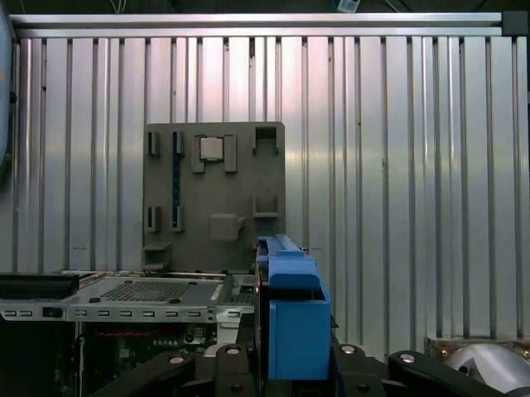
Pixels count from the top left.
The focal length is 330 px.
**Question:** If a sorter got both items wrong, which would it have put in the 'large' bin: the grey fixture plate located at [215, 198] or the small square chip located at [212, 148]?
**Answer:** The small square chip.

**Question:** When sorting by increasing size, is it an error if the small square chip located at [212, 148] comes later than the grey fixture plate located at [215, 198]?
**Answer:** Yes.

**Question:** If tape were laid horizontally from the left edge of the picture, which would it reach using less tape, the small square chip located at [212, 148] or the disk?
**Answer:** The small square chip.

**Question:** Is the small square chip located at [212, 148]'s center x pixel coordinate greater than the disk's?
**Answer:** No.

